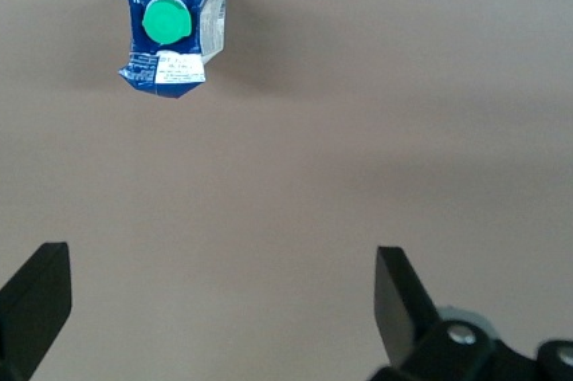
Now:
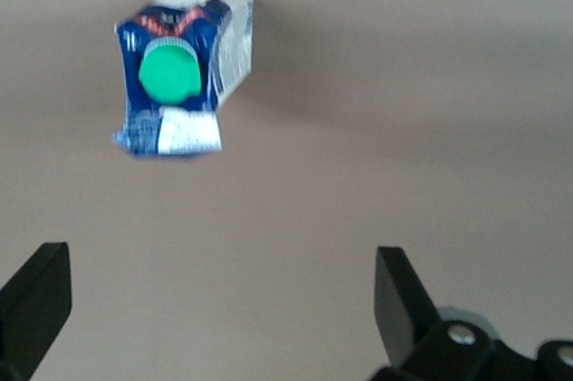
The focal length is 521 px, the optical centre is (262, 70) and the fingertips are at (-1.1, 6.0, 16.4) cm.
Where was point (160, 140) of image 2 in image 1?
[157, 74]
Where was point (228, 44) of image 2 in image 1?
[206, 20]
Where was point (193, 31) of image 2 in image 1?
out of view
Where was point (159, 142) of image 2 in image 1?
[156, 76]
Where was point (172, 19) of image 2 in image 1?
out of view
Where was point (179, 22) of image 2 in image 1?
out of view
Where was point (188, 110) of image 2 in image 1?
[180, 53]
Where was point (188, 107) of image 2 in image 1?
[180, 50]
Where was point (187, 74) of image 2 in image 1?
[181, 22]
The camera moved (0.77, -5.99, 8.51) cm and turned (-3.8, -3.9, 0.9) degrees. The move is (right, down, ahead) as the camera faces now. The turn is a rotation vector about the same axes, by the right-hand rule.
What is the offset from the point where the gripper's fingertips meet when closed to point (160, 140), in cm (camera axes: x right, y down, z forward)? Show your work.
In image 1: (157, 74)
Lens distortion: small
With the camera's turn undone = (157, 74) rotated by (3.8, 3.9, -0.9) degrees = (193, 41)
Parallax in y = 41 - 140 = -99 px
Pixels from centre = 41 - 70 = -29 px
Depth = (focal length × move down - pixels from centre × move ahead) / parallax = (521 × (-5.99) - (-29) × 8.51) / (-99) = (-3120.79 - (-246.79)) / (-99) = -2874 / (-99) = 29.0 cm
Right of the camera = (x - centre x) × depth / focal length = (160 - 262) × 29.0 / 521 = -5.7 cm
Down from the camera = (y - centre y) × depth / focal length = (140 - 70) × 29.0 / 521 = 3.9 cm
From the fingertips = (right, down, depth) - fingertips = (-5.7, 3.9, 29.0) - (-1.1, 6.0, 16.4) = (-4.6, -2.1, 12.6) cm
Is that point where the fingertips would close? no
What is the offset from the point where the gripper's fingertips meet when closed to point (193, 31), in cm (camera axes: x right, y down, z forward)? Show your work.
In image 1: out of view, so can't triangulate
Depth ≈ 29.3 cm
Right of the camera = (x - centre x) × depth / focal length = (193 - 262) × 29.3 / 521 = -3.9 cm
Down from the camera = (y - centre y) × depth / focal length = (31 - 70) × 29.3 / 521 = -2.2 cm
From the fingertips = (right, down, depth) - fingertips = (-3.9, -2.2, 29.3) - (-1.1, 6.0, 16.4) = (-2.8, -8.2, 12.9) cm
Is that point where the fingertips would close? no
